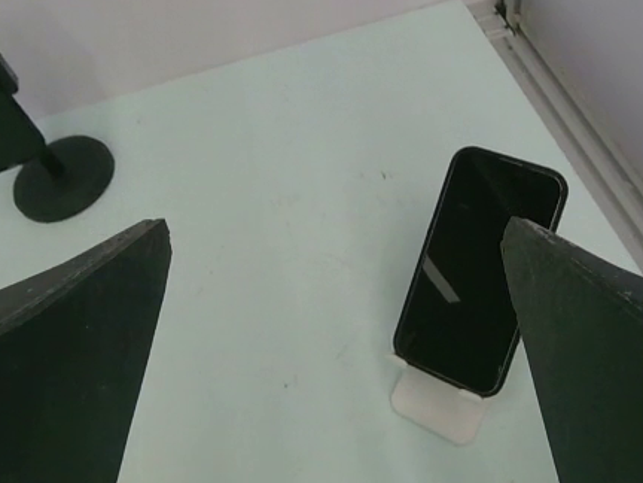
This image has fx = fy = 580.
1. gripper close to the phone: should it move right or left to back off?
left
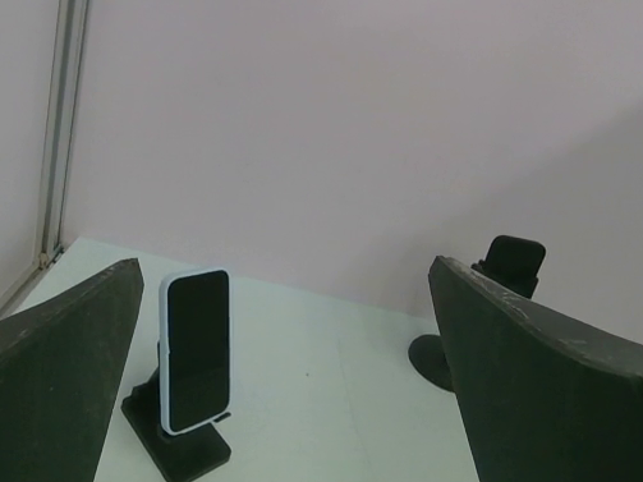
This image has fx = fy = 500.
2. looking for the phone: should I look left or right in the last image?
left
